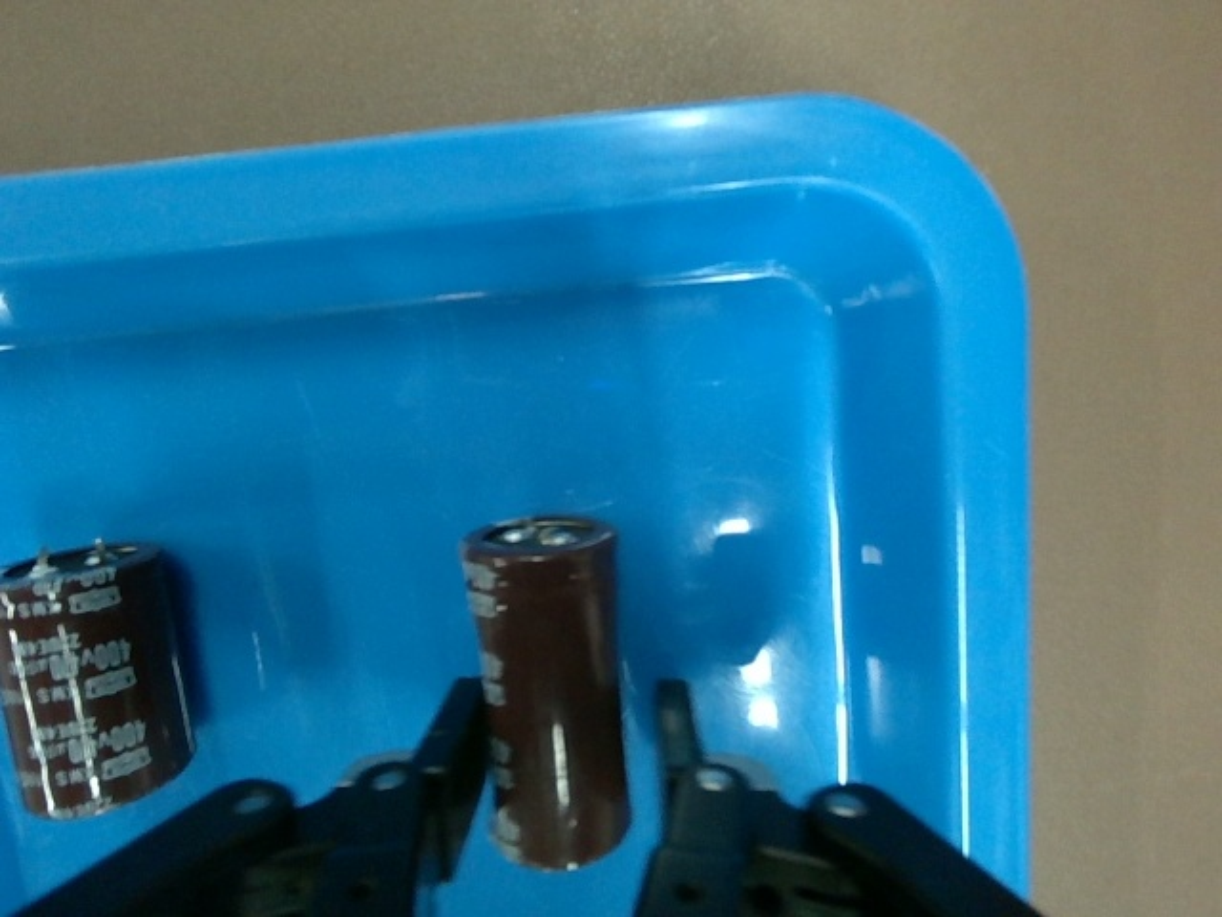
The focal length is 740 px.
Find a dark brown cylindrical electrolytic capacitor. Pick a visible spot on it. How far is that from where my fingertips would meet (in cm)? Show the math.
Where the fingertips would meet: at (570, 746), depth: about 16.4 cm
Dark brown cylindrical electrolytic capacitor: at (541, 574), depth: about 12.3 cm
Ahead = object depth - fingertip depth = 12.3 - 16.4 = -4.1 cm
Right of the fingertips: about -0.2 cm
Down from the fingertips: about -4.4 cm
Straight-line distance = sqrt(ahead^2 + right^2 + down^2) = sqrt((-4.1)^2 + (-0.2)^2 + (-4.4)^2) = 6.0 cm
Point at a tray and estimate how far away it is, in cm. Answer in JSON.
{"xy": [722, 329], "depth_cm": 14.8}
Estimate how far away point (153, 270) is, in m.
0.124
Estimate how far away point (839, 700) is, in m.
0.161
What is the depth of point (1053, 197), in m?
0.145
